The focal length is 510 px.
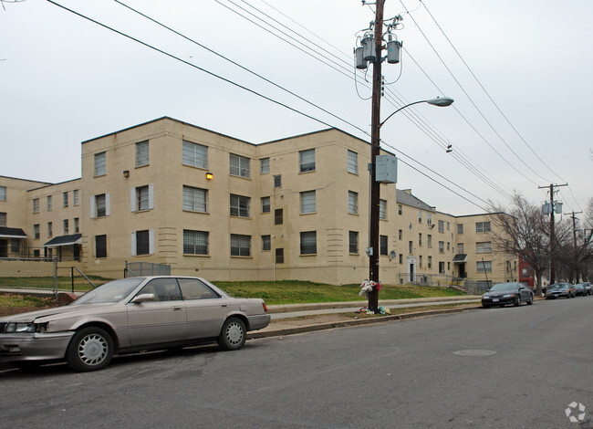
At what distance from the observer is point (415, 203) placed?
5916cm

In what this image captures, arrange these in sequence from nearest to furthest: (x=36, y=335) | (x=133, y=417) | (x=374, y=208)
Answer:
(x=133, y=417) < (x=36, y=335) < (x=374, y=208)

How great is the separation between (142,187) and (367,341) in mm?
23520

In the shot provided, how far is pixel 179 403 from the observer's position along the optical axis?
5.75m

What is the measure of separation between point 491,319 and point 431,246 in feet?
148

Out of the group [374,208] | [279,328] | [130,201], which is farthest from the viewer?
[130,201]

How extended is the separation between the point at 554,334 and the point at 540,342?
186 centimetres

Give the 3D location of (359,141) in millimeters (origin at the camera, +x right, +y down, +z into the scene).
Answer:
(4488, -5134, 36438)

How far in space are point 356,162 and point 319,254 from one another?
7.18 metres

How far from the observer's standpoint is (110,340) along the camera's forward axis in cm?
791

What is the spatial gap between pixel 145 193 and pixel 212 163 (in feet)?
15.0

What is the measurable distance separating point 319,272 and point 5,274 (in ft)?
60.9

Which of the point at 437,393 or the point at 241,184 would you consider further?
the point at 241,184

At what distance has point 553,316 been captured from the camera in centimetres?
1808

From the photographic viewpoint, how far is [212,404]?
5.69 metres

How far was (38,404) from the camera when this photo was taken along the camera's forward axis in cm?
576

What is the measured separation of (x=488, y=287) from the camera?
153 ft

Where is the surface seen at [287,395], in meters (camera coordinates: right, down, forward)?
(-0.10, 2.15, 6.10)

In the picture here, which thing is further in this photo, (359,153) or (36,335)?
(359,153)

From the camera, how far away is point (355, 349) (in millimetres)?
10000

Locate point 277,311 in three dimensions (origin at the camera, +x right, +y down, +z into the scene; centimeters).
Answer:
(-64, 334, 1770)

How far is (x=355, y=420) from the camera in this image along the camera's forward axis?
5.09m

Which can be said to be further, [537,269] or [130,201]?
[537,269]
